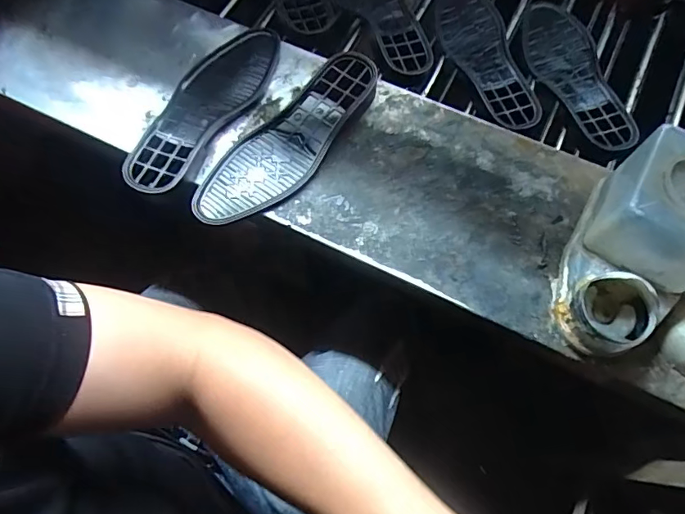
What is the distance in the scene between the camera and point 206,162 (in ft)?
1.82

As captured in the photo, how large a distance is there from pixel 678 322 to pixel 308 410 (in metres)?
0.38

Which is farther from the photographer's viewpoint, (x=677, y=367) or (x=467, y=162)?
(x=467, y=162)

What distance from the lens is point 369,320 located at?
733 mm

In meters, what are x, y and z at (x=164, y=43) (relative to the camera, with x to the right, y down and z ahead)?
(-0.241, -0.288, 0.634)

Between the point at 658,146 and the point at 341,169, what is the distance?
0.32m

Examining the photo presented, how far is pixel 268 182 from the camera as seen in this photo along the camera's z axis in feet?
1.77

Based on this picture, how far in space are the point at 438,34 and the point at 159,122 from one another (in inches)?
16.02

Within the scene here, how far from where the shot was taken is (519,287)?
48.9 centimetres

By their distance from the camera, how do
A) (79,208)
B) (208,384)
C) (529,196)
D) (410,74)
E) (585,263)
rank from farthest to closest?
(79,208) → (410,74) → (529,196) → (585,263) → (208,384)

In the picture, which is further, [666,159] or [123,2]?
[123,2]

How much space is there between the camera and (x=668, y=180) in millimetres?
409

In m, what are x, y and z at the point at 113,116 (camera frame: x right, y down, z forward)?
(-0.284, -0.174, 0.582)

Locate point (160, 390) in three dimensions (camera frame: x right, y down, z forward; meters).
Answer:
(-0.117, 0.087, 0.302)

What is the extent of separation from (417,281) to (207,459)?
29.3 centimetres

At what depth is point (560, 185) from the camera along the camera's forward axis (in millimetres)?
541

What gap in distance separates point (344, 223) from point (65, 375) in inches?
12.51

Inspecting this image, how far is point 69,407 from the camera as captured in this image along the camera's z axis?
0.27 m

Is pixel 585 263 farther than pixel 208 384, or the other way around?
pixel 585 263

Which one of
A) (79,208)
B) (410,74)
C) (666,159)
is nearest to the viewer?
(666,159)

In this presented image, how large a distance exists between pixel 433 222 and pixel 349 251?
0.10 meters

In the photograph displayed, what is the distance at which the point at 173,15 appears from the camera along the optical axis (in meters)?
0.64

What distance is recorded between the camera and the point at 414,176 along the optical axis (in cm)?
54.3
